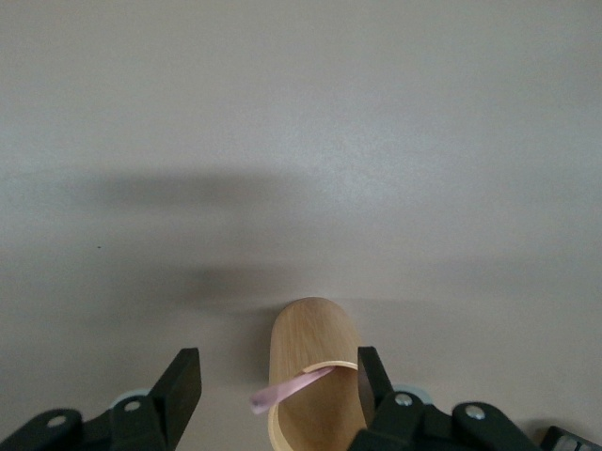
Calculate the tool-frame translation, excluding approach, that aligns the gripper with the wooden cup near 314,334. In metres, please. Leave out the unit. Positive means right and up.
[0.020, -0.028]
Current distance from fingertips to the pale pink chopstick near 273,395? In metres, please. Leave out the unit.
0.069
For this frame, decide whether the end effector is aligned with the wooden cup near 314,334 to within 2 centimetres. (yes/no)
No
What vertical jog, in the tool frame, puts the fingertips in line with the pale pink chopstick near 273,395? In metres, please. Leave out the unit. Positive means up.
-0.048
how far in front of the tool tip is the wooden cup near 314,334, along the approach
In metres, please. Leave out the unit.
0.094
